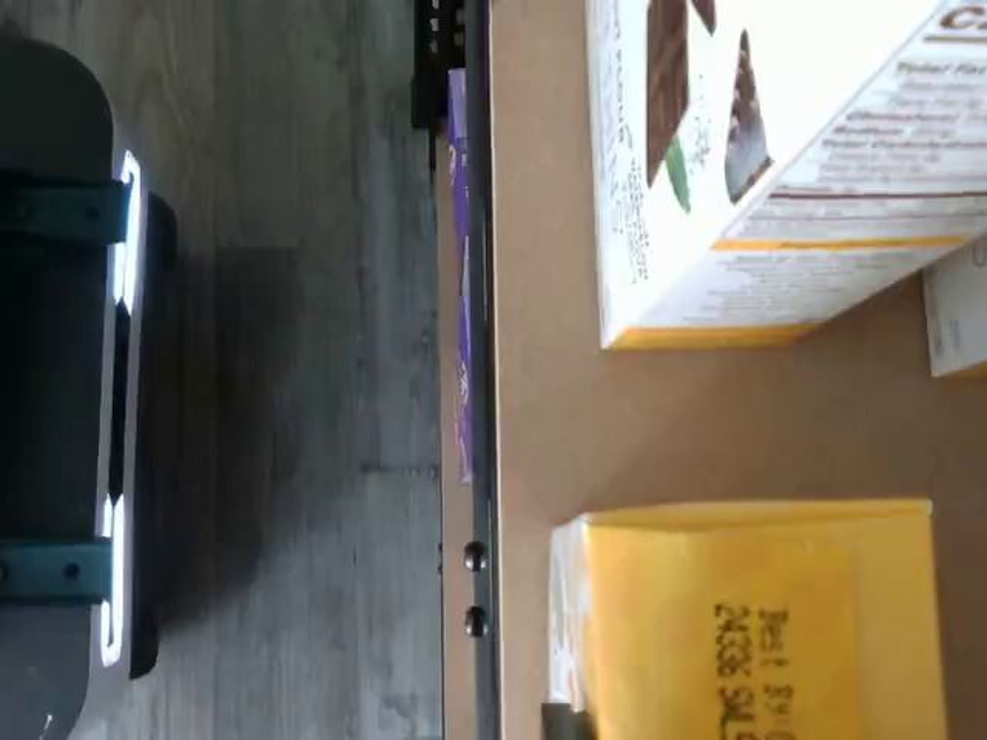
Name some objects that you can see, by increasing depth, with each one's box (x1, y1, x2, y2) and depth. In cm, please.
white box: [588, 0, 987, 347], 13.6 cm
white box: [924, 237, 987, 378], 25.6 cm
purple box: [447, 69, 473, 483], 76.4 cm

